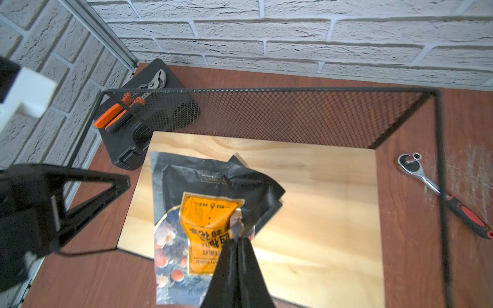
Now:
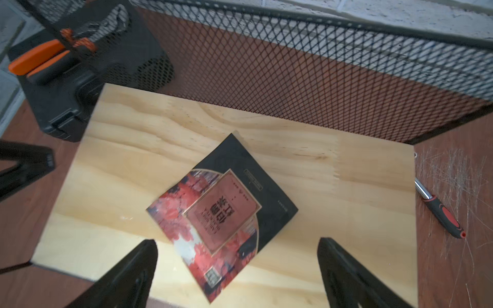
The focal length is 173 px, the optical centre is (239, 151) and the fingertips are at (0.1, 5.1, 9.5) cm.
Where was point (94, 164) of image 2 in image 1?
[149, 184]
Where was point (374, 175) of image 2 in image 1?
[341, 175]
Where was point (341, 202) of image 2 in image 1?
[315, 197]
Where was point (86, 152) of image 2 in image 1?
[144, 177]
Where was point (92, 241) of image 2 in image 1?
[151, 233]
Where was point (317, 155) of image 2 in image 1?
[296, 164]
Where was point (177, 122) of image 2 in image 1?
[198, 151]
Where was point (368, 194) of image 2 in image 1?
[337, 190]
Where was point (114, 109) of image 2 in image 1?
[160, 147]
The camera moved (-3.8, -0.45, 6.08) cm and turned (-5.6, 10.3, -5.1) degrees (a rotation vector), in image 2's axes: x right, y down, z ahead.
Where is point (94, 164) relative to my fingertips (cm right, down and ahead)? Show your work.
Match in image 1: (149, 184)
Lens distortion: small, but non-square pixels can throw off triangulation
Depth: about 14.9 cm
Right of the camera = (x - centre x) * depth / focal length = (94 - 239) * 14.9 / 173 = -12.5 cm
Down from the camera = (y - centre y) * depth / focal length = (164 - 151) * 14.9 / 173 = 1.1 cm
From the fingertips = (right, down, depth) - fingertips = (-12.5, 1.1, 14.9) - (0.1, 5.1, 9.5) = (-12.6, -4.0, 5.4) cm
Would the fingertips close on that exact spot? no
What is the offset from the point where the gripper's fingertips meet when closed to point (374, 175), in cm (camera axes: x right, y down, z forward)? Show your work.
Match in image 1: (341, 175)
Lens distortion: small
With the camera's turn undone = (341, 175) rotated by (5.6, -10.3, 5.1) degrees = (300, 164)
Parallax in x = 300 - 374 = -74 px
Pixels from centre = 300 - 239 = 61 px
Depth = (focal length * move right - pixels from centre * move ahead) / parallax = (173 * (-3.8) - 61 * 6.08) / (-74) = (-657.4 - 370.88) / (-74) = -1028.28 / (-74) = 13.9 cm
Right of the camera = (x - centre x) * depth / focal length = (374 - 239) * 13.9 / 173 = 10.8 cm
Down from the camera = (y - centre y) * depth / focal length = (175 - 151) * 13.9 / 173 = 1.9 cm
From the fingertips = (right, down, depth) - fingertips = (10.8, 1.9, 13.9) - (0.1, 5.1, 9.5) = (10.7, -3.2, 4.4) cm
Would the fingertips close on that exact spot? no
